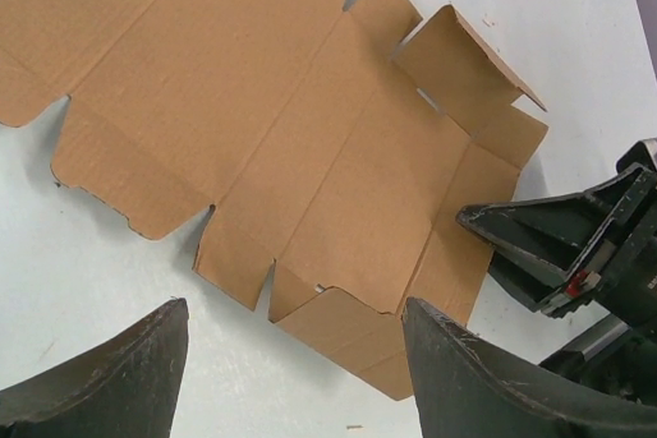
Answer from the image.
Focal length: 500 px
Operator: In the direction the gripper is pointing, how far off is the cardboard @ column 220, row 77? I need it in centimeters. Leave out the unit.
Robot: 16.8
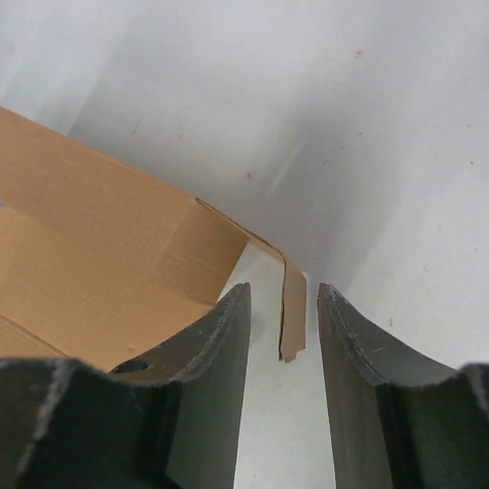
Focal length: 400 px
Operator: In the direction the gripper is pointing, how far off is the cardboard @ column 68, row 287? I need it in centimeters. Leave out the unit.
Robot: 8.8
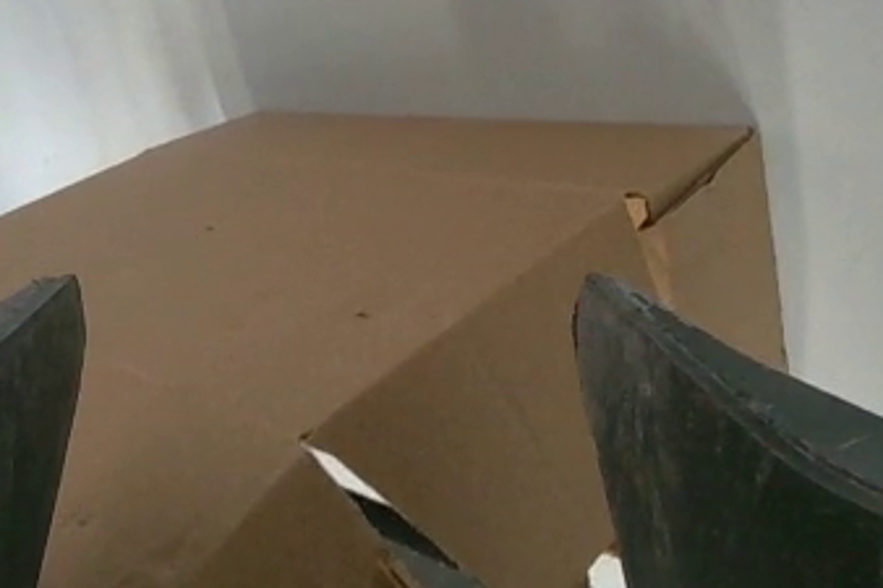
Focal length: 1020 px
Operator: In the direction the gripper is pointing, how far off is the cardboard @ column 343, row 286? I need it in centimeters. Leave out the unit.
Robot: 3.2
